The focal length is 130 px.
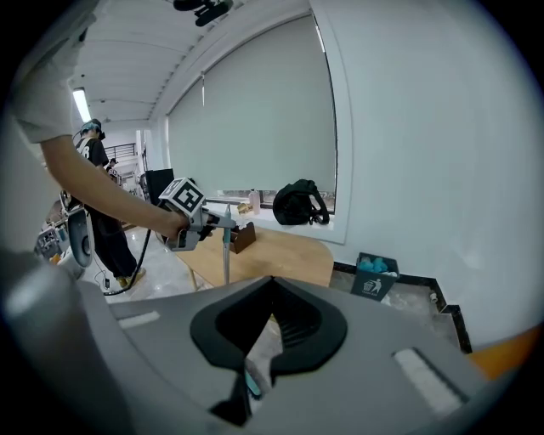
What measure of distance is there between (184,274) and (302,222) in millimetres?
1232

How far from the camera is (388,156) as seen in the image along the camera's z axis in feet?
1.845

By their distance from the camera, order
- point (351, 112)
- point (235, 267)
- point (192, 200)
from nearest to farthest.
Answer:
point (192, 200)
point (235, 267)
point (351, 112)

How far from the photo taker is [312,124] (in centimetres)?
91.3

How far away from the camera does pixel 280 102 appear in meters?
0.954

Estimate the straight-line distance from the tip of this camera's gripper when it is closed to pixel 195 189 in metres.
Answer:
0.254

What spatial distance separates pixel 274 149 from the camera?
114.9 cm

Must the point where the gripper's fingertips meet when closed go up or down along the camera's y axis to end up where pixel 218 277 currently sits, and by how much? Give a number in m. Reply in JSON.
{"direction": "down", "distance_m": 0.198}

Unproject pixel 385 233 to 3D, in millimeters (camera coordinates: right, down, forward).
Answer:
(744, 118, 696)

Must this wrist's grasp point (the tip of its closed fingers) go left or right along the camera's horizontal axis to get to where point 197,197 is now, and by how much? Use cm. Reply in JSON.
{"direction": "left", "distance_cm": 16.5}

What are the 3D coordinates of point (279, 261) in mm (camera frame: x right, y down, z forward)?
(22, 203, 550)

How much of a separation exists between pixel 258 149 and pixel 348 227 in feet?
3.601

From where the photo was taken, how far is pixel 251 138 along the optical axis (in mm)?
1232

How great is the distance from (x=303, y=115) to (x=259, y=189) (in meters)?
0.837

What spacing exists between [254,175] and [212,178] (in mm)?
830

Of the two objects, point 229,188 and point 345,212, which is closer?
point 345,212

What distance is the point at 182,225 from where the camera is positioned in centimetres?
25.3

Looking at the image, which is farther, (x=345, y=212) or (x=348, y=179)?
(x=345, y=212)

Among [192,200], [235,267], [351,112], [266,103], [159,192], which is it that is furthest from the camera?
[159,192]

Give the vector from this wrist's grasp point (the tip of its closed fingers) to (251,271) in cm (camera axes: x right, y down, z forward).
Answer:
(-8.9, 17.7, 39.2)

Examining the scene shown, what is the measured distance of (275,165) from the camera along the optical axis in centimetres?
120.2

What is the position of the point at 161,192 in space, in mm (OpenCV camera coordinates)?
(-1506, -309, 1363)

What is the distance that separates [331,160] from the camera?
3.107ft

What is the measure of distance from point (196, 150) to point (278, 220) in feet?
6.040

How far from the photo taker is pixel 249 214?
136.3 cm

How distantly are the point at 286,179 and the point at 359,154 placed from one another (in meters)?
0.675

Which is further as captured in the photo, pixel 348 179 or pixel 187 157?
pixel 187 157
